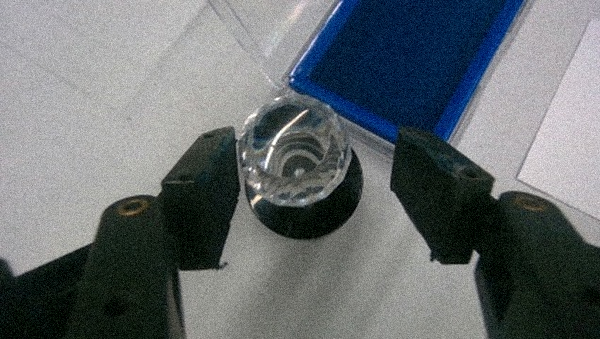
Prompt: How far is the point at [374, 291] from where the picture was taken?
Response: 0.143 m

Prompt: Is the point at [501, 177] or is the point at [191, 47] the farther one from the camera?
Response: The point at [191, 47]

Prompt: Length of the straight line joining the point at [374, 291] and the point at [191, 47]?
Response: 0.167 m

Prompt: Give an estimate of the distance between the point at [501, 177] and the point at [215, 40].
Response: 0.173 m

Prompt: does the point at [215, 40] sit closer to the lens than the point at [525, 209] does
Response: No

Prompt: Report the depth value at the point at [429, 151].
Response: 0.087 m

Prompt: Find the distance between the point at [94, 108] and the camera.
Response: 0.174 m

